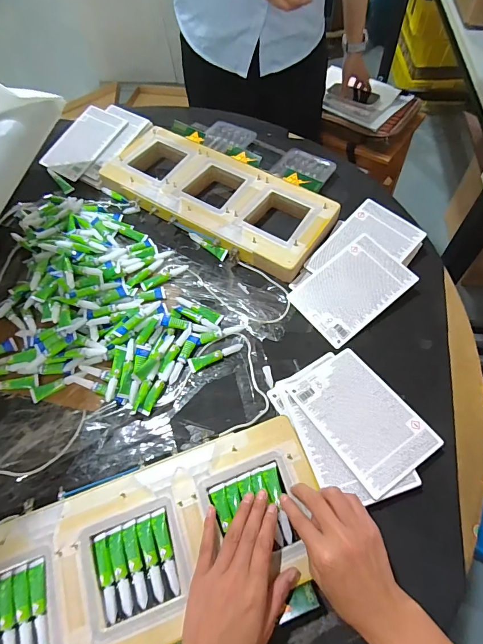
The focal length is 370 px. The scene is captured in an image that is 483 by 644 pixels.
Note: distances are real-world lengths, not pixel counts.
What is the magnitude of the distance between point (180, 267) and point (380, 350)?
343mm

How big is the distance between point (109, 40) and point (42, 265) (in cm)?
203.0

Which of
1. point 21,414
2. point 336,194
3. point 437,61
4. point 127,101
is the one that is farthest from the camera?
point 127,101

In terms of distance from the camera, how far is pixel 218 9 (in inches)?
29.61

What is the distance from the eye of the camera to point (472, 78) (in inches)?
34.83

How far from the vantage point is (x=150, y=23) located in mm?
1990

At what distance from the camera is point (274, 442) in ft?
1.460

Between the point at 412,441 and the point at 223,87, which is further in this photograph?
the point at 223,87

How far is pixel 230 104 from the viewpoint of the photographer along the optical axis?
913 mm

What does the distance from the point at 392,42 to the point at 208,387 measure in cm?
207.3

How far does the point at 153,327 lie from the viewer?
0.545m

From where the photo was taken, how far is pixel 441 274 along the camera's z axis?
1.941ft

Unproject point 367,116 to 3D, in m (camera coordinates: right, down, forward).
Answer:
(0.353, -0.574, 1.026)

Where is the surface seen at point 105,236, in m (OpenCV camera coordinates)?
(-0.236, -0.149, 0.646)

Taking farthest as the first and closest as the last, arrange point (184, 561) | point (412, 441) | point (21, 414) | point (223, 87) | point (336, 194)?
point (223, 87) > point (336, 194) > point (21, 414) > point (412, 441) > point (184, 561)

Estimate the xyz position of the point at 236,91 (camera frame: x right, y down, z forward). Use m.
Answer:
(-0.012, -0.550, 0.883)

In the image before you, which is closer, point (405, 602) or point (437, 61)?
point (405, 602)

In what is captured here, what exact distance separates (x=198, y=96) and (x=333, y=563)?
3.320ft

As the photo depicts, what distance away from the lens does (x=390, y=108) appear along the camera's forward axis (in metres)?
1.033

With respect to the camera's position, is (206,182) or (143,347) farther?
(206,182)

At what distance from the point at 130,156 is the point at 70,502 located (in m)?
0.602

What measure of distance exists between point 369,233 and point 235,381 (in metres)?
0.325

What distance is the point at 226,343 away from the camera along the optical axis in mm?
544
